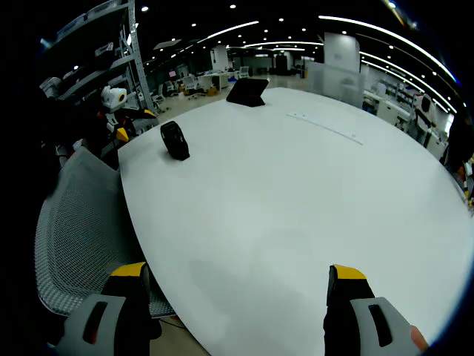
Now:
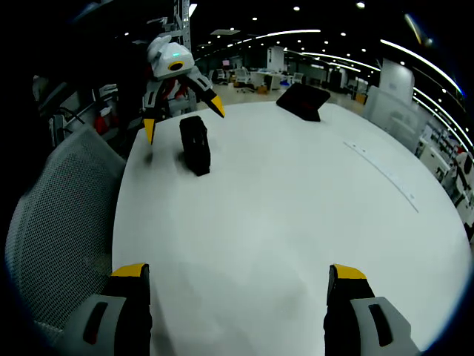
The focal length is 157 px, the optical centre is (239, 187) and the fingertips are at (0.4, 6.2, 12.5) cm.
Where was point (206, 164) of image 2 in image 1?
[186, 153]
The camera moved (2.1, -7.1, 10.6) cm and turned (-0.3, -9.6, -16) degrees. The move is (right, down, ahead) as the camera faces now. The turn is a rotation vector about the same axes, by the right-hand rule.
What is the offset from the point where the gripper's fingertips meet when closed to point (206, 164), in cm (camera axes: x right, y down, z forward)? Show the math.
Same point in image 1: (186, 153)
Lens distortion: too large to triangulate
Depth by eye ≈ 27.2 cm
Right of the camera ≈ -5.8 cm
Down from the camera ≈ -4.2 cm
Offset = (right, down, depth) - fingertips = (-5.8, -4.2, 27.2) - (0.4, 6.2, 12.5) = (-6.2, -10.4, 14.7) cm
Is that point where the fingertips would close? no
